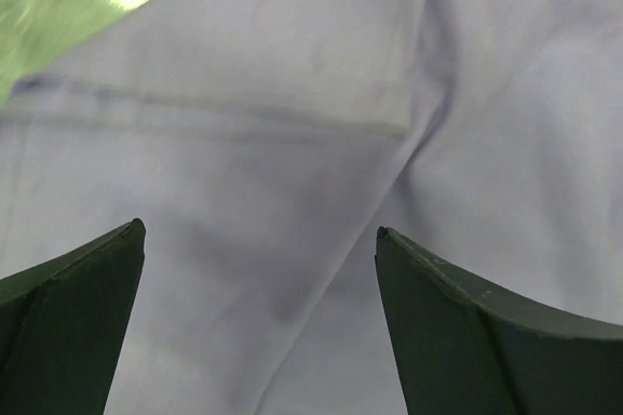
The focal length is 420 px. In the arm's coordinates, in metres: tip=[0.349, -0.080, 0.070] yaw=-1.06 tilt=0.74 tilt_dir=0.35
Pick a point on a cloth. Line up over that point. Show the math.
Cloth: pixel (348, 79)
Where the gripper would land: (247, 201)
Offset right in the picture ≈ 0.047 m
Offset up in the picture ≈ 0.059 m
Picture right, in the arm's axes = (cos(yaw), sin(yaw)) = (cos(-1.06), sin(-1.06)) = (0.489, -0.872)
Picture up, in the arm's axes = (-sin(yaw), cos(yaw)) = (0.872, 0.489)
Move = offset right * picture right + offset up * picture up = 0.047 * (0.489, -0.872) + 0.059 * (0.872, 0.489) = (0.074, -0.012) m
Goal = tip + move = (0.349, -0.080) + (0.074, -0.012) = (0.423, -0.092) m
Distance to move = sqrt(0.074^2 + (-0.012)^2) = 0.075 m
Lined up before moving (within 0.02 m)? 0.075 >= 0.02, so no
